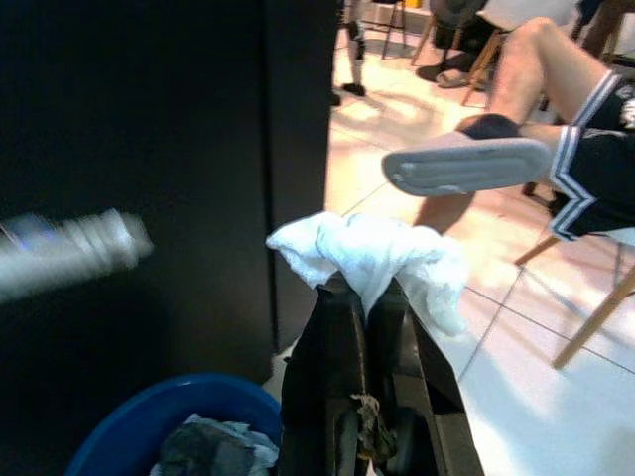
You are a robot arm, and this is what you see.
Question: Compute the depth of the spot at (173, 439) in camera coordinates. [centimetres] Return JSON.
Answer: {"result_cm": 54.1}

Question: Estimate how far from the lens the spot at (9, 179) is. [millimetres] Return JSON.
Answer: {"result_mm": 317}

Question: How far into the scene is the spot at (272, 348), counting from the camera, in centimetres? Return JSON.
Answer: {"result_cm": 80.5}

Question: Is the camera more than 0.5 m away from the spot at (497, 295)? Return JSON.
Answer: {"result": true}

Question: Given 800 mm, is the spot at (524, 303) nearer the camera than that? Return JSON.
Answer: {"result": false}

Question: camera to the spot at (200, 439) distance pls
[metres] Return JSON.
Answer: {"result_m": 0.538}

